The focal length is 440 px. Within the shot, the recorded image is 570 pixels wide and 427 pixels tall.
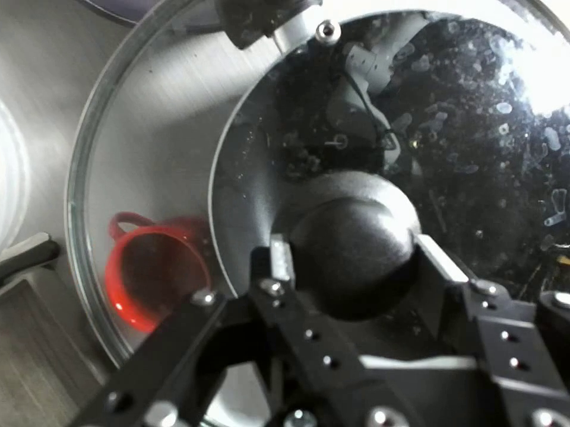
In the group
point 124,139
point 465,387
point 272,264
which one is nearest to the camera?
point 465,387

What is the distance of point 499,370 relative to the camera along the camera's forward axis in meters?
0.09

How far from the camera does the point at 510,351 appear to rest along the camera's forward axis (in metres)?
0.09

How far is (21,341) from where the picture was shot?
423mm

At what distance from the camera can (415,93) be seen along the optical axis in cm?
21.1

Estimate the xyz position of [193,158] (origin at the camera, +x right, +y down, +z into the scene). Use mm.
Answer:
(-86, -53, 408)

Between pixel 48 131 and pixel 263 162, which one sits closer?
pixel 263 162

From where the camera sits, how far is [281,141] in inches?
8.49

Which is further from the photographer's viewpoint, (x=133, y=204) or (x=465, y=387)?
(x=133, y=204)

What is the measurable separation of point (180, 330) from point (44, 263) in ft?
1.37

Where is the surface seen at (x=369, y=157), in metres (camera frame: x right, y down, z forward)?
(0.042, -0.028, 0.217)

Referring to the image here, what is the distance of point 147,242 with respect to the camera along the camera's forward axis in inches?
13.40

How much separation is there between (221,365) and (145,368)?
2.8cm

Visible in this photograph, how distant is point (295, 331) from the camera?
0.10 meters

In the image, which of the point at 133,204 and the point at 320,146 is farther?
the point at 133,204

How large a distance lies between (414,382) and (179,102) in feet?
1.18

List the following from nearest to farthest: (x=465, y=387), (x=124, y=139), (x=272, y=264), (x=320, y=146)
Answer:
(x=465, y=387) → (x=272, y=264) → (x=320, y=146) → (x=124, y=139)

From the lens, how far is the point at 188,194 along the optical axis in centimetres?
41.5

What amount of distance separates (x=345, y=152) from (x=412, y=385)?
0.464ft

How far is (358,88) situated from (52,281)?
0.39 m

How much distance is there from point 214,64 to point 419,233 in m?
0.29

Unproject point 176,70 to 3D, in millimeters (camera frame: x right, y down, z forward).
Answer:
(-100, -132, 396)

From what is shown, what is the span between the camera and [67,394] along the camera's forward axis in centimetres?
42.8
